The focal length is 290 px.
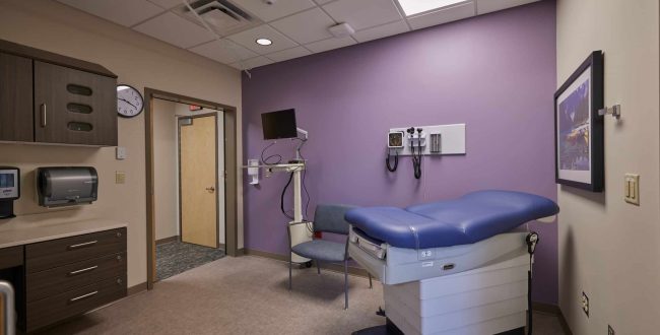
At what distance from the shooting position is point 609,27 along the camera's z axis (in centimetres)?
141

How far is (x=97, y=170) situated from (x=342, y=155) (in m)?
2.44

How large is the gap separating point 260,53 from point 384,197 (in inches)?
90.7

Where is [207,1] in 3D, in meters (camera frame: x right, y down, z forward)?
(-1.05, -1.43, 2.53)

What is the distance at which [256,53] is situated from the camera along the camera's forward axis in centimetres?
362

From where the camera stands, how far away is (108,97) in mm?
2572

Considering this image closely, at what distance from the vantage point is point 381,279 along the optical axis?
1.49m

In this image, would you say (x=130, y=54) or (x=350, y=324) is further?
(x=130, y=54)

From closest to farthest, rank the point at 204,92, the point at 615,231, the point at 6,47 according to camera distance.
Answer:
the point at 615,231
the point at 6,47
the point at 204,92

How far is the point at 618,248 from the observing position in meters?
1.34

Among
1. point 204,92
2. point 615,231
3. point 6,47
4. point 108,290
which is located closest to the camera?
point 615,231

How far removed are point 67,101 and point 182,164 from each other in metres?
2.74

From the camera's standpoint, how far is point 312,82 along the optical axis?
371 cm

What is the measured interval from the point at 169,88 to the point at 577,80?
369cm

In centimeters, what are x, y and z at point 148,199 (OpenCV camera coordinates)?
(-194, 34, 314)

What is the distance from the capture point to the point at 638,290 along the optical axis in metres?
1.18

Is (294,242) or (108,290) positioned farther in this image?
(294,242)

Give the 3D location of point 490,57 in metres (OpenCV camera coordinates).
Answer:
(1.49, -1.02, 2.71)

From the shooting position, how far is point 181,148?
4.97 metres

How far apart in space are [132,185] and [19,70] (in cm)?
128

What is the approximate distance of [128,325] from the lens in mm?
2387

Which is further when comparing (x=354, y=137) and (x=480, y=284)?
(x=354, y=137)

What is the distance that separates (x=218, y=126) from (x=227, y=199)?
46.2 inches
